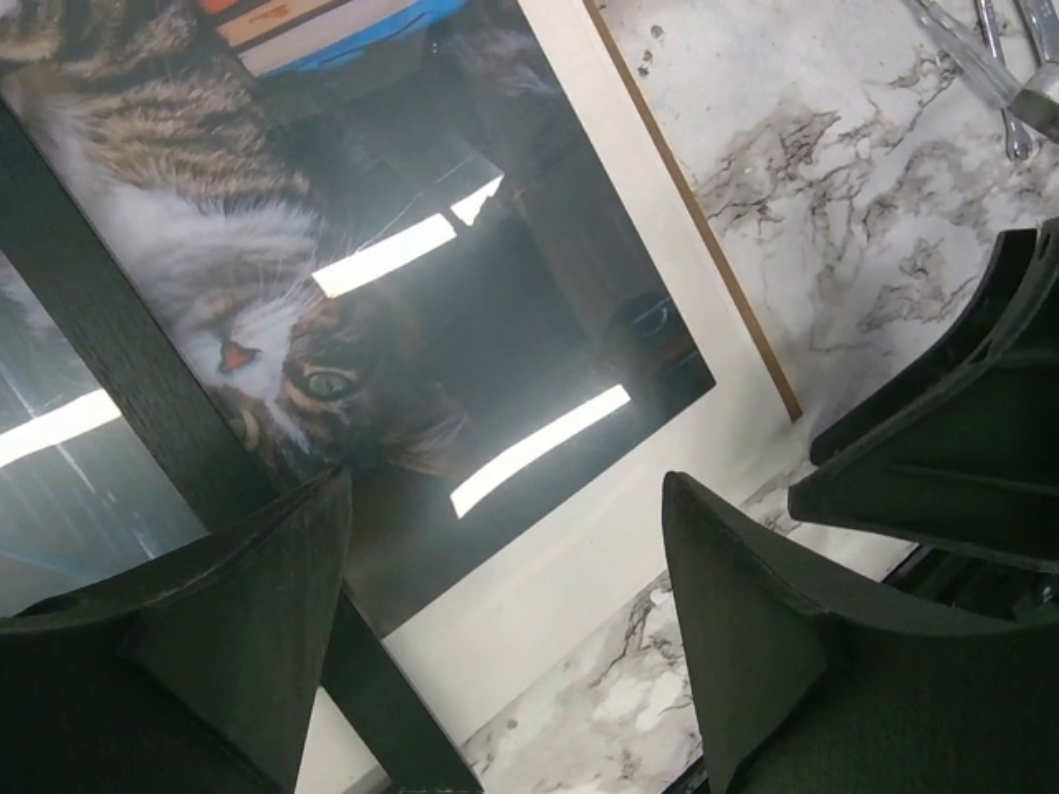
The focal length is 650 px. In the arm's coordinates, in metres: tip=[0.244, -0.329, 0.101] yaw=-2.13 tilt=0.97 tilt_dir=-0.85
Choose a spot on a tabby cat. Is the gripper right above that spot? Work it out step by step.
Tabby cat: pixel (134, 100)
Going straight down, the gripper lands at: (422, 467)
Gap right in the picture ≈ -0.089 m
Gap up in the picture ≈ 0.113 m
Picture right, in the arm's axes = (cos(yaw), sin(yaw)) = (cos(-2.13), sin(-2.13)) = (-0.531, -0.848)
Picture up, in the arm's axes = (-sin(yaw), cos(yaw)) = (0.848, -0.531)
Move = gap right × picture right + gap up × picture up = -0.089 × (-0.531, -0.848) + 0.113 × (0.848, -0.531) = (0.143, 0.015) m
Target = tip + move = (0.244, -0.329) + (0.143, 0.015) = (0.387, -0.314) m
Length of the move = √(0.143² + 0.015²) = 0.144 m
Lined up (within 0.02 m)? 0.144 ≥ 0.02, so no
